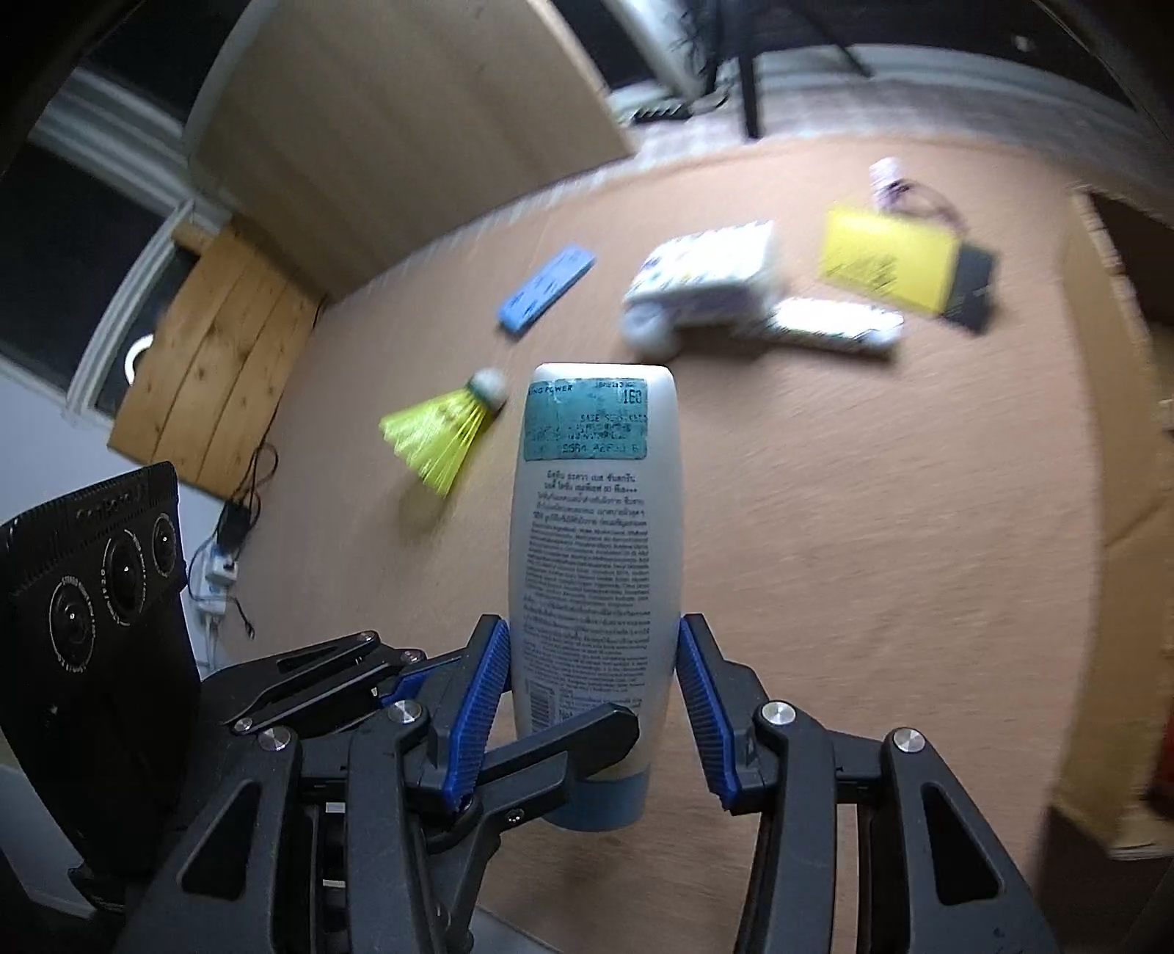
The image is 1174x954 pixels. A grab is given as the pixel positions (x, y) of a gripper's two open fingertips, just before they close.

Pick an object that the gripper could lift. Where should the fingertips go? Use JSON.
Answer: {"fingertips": [[703, 344], [787, 245]]}

